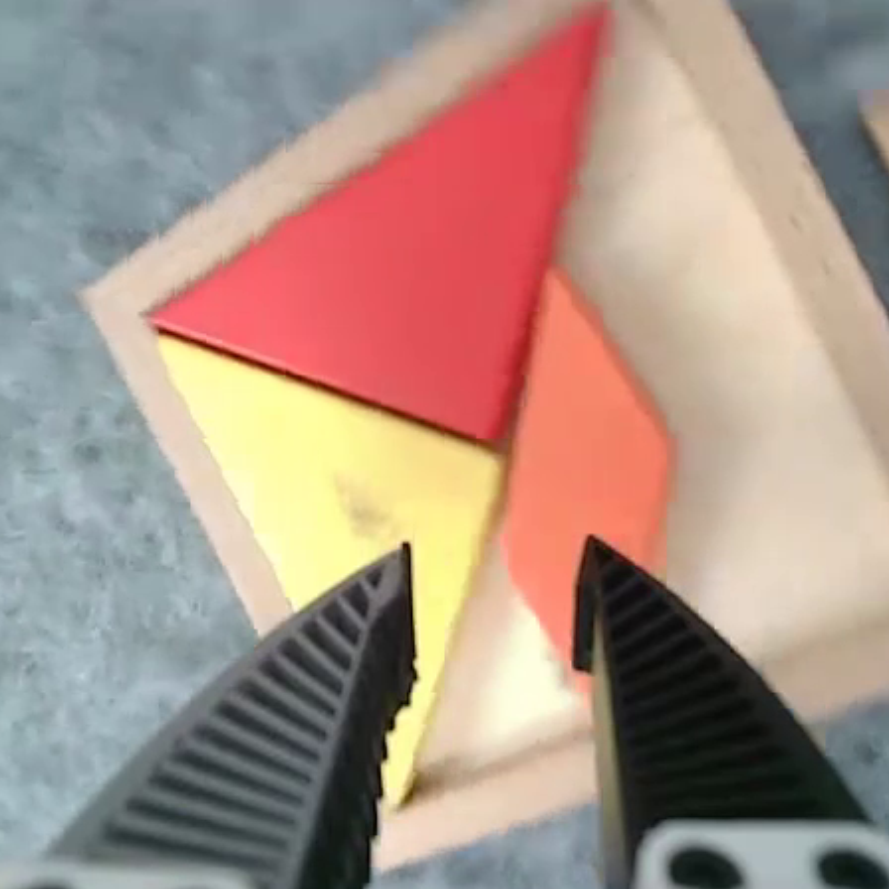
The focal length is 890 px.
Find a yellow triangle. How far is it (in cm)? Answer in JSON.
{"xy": [338, 493], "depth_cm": 16.0}
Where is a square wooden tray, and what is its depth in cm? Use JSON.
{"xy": [864, 372], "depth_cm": 13.8}
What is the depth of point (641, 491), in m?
0.148
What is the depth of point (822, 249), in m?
0.136
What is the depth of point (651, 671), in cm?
10.1
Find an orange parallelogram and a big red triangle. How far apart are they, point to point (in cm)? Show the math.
Orange parallelogram: at (590, 459), depth ≈ 14.9 cm
Big red triangle: at (407, 290), depth ≈ 15.1 cm
Difference across the image ≈ 4.2 cm
Depth difference = 15.1 - 14.9 = 0.2 cm
Distance = sqrt(difference across the image^2 + depth difference^2) = sqrt(4.2^2 + 0.2^2) = 4.2 cm
